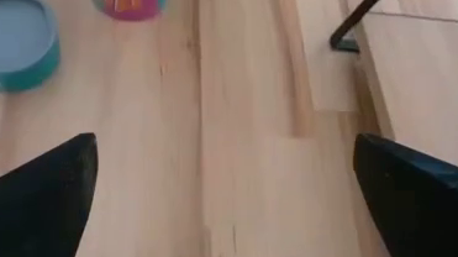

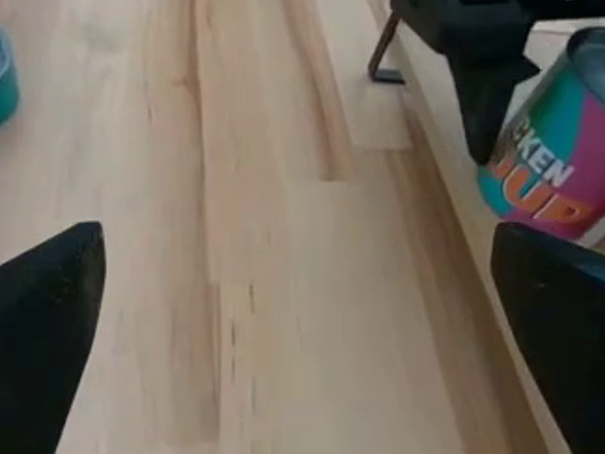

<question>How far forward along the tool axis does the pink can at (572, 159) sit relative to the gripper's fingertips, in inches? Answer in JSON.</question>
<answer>{"result_in": 6.2}</answer>
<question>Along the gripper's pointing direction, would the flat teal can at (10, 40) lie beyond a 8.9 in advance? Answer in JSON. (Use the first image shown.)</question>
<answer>{"result": false}</answer>
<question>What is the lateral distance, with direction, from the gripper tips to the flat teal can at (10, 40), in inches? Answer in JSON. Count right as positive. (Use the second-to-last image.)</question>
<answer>{"right_in": -5.3}</answer>
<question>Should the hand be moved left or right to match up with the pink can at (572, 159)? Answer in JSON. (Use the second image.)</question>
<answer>{"result": "right"}</answer>
